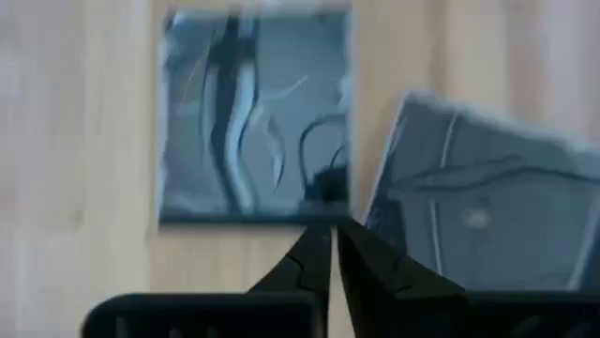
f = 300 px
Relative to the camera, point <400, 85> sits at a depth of 0.206 metres.
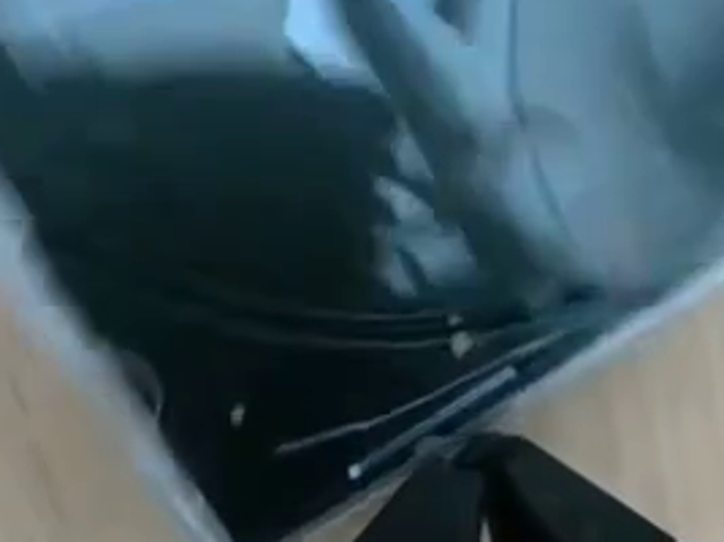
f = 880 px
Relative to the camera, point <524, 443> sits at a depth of 0.101 metres.
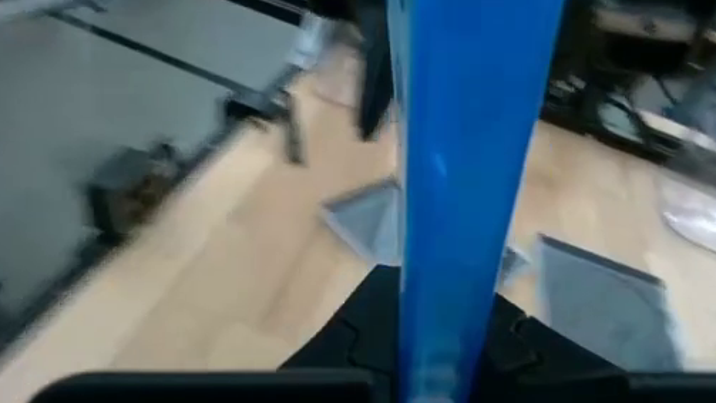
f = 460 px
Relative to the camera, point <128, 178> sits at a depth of 0.298 metres.
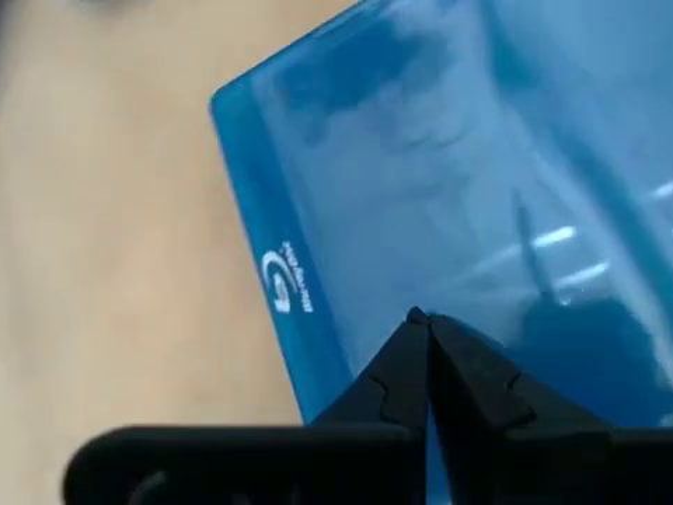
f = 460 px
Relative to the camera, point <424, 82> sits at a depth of 0.125 metres.
